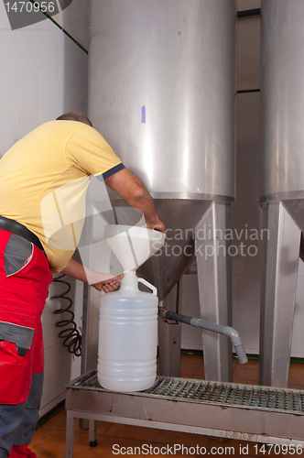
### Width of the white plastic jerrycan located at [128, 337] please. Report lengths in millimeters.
235 millimeters

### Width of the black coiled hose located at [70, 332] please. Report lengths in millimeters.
93 millimeters

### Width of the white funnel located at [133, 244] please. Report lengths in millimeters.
228 millimeters

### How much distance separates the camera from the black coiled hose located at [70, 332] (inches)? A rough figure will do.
118 inches

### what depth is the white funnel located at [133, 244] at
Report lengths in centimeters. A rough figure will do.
231 centimeters

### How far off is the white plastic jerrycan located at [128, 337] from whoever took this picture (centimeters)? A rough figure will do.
231 centimeters

